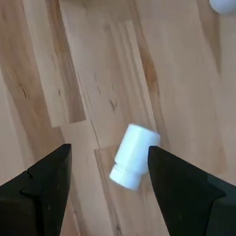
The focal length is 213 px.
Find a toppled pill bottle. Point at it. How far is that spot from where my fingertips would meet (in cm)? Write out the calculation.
Where the fingertips would meet: pixel (113, 156), depth ≈ 11.0 cm
Toppled pill bottle: pixel (134, 157), depth ≈ 24.8 cm
Forward = object depth − fingertip depth = 24.8 − 11.0 = 13.8 cm
Right of the fingertips ≈ 3.7 cm
Down from the fingertips ≈ 2.5 cm
Distance = √(forward² + right² + down²) = √(13.8² + 3.7² + 2.5²) = 14.5 cm
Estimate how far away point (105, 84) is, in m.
0.290
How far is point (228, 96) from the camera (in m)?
0.318
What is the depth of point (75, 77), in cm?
28.3
